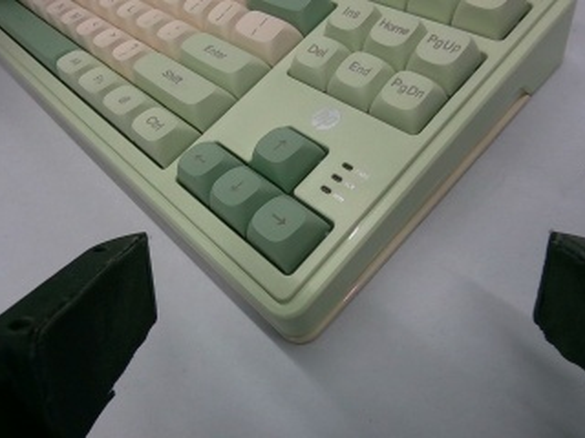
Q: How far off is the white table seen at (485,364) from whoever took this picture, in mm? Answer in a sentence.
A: From where the picture was taken, the white table seen at (485,364) is about 105 millimetres away.
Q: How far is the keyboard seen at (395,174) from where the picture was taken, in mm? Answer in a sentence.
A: From the viewpoint of this photo, the keyboard seen at (395,174) is 114 millimetres away.
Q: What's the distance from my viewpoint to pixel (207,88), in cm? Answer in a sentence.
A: The estimated depth of pixel (207,88) from the camera is 14.8 centimetres.
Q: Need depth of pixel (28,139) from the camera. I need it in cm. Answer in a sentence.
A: From the viewpoint of this photo, pixel (28,139) is 20.7 centimetres away.
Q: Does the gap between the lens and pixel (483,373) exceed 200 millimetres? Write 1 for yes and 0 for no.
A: 0
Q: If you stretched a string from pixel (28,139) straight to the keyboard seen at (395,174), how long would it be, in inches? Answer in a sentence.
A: The segment joining pixel (28,139) and the keyboard seen at (395,174) has a length of 7.5 inches.
